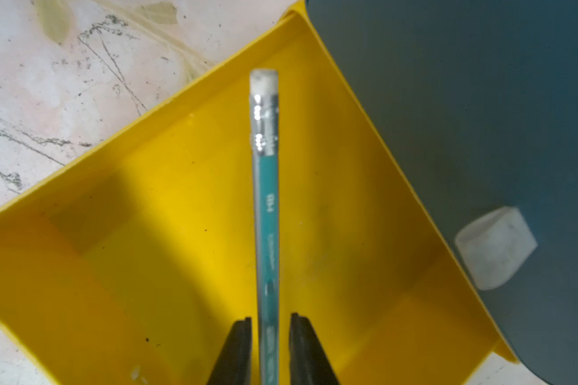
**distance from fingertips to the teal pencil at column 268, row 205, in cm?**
4.4 centimeters

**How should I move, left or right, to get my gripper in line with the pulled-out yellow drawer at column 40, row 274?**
left

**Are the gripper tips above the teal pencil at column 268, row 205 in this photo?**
no

